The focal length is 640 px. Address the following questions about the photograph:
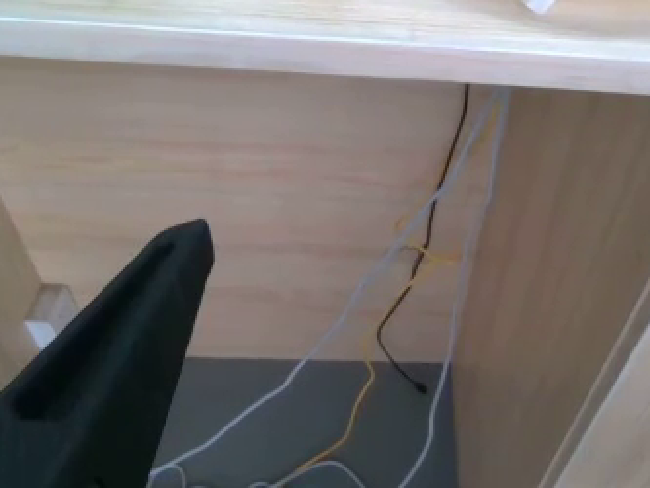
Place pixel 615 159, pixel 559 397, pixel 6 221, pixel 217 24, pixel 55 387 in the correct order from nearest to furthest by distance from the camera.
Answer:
pixel 55 387 < pixel 217 24 < pixel 615 159 < pixel 559 397 < pixel 6 221

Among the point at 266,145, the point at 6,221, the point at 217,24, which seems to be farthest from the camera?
the point at 6,221

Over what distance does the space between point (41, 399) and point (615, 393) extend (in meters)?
0.48

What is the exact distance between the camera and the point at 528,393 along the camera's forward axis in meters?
0.70

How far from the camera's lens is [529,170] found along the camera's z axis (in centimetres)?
73.6

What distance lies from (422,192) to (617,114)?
0.49m

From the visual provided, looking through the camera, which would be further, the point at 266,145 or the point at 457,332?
the point at 457,332

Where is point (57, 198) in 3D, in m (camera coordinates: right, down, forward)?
(-0.404, -0.068, 1.058)

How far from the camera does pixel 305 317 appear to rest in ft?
3.97

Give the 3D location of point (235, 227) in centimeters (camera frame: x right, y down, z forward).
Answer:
(-14.0, -2.4, 106.8)

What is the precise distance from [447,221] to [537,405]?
0.40 meters

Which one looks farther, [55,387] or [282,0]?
[282,0]

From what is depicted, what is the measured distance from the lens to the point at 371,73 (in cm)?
29.2

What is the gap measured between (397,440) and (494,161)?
0.56m

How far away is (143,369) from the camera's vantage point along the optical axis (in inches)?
3.97

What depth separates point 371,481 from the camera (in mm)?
1130

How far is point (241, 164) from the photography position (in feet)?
3.22

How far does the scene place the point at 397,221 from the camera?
1.03m

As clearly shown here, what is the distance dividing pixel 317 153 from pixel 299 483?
579mm

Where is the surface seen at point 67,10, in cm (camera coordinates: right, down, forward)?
(-11.1, -10.2, 30.4)

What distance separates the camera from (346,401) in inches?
48.29

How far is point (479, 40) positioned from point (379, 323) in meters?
0.94
